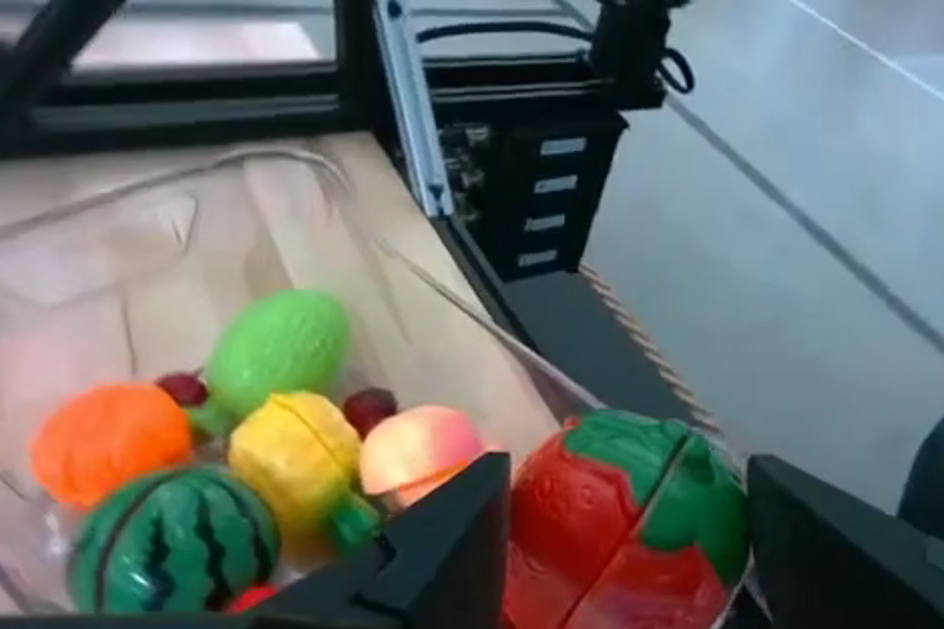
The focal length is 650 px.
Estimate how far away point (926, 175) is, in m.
2.71
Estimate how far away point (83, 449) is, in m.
0.24
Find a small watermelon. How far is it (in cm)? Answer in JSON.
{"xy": [149, 541], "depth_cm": 20.0}
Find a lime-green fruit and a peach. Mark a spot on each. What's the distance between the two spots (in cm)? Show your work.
Lime-green fruit: pixel (282, 346), depth ≈ 28.1 cm
Peach: pixel (420, 447), depth ≈ 25.3 cm
Gap across the image ≈ 7.8 cm
Depth gap = 28.1 − 25.3 = 2.8 cm
Straight-line distance = √(gap across the image² + depth gap²) = √(7.8² + 2.8²) = 8.3 cm
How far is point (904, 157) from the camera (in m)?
2.77
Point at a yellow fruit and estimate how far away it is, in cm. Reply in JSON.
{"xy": [298, 453], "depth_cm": 25.0}
